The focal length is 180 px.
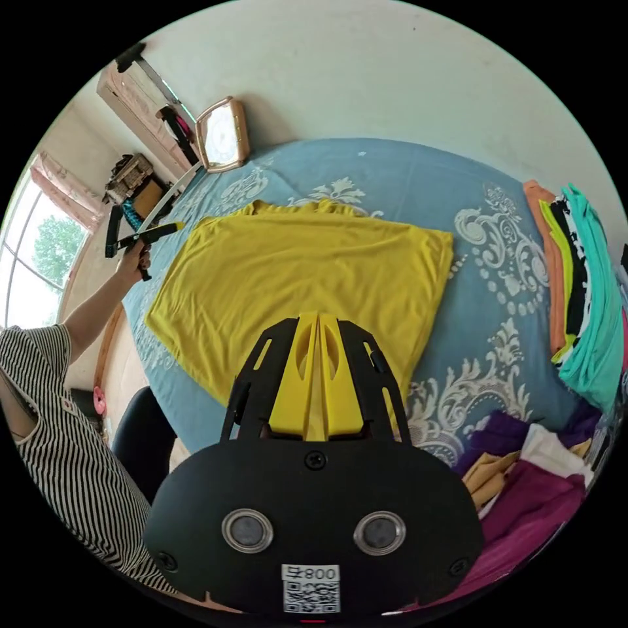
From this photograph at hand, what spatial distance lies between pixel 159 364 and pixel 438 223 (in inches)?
29.29

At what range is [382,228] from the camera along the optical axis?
0.299 metres

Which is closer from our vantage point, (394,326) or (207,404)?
(394,326)

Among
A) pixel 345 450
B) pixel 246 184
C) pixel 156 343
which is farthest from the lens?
pixel 246 184

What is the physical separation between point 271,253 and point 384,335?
279 millimetres

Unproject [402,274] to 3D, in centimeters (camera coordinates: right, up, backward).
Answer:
(13.7, 7.4, -26.6)

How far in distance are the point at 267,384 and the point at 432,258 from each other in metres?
0.305

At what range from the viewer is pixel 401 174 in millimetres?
342

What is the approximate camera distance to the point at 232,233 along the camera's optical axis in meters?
0.440

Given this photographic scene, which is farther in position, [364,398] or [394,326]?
[394,326]

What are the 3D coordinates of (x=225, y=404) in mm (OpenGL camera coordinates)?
(-162, -149, -283)

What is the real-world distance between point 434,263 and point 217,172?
3.722 feet

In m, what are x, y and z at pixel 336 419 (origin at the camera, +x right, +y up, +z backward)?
(0.008, -0.036, -0.062)

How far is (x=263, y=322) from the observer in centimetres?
31.6

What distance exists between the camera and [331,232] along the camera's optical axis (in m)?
0.335

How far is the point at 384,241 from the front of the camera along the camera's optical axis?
29.3 cm

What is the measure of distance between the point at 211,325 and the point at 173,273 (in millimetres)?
299

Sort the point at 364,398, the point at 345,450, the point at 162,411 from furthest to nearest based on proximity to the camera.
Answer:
the point at 162,411, the point at 364,398, the point at 345,450

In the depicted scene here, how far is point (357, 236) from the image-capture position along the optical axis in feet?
1.026

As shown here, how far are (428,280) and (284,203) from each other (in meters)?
0.401

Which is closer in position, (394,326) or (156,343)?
(394,326)

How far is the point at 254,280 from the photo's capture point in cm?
35.7

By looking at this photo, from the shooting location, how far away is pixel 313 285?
309 millimetres
